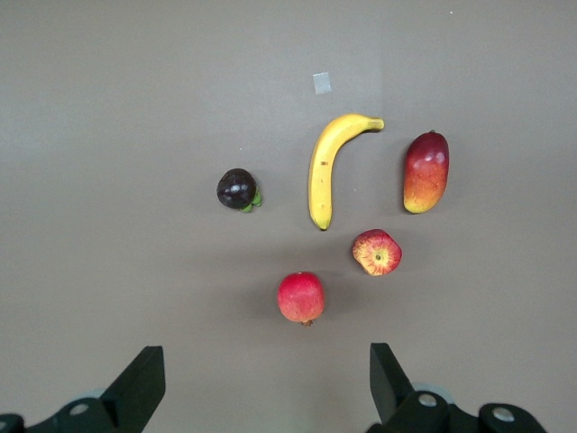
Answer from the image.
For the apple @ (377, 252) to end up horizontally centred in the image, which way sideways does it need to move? left
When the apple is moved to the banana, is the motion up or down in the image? up
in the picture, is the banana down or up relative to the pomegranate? up
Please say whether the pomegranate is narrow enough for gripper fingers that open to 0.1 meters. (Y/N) Y
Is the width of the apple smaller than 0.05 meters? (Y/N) N
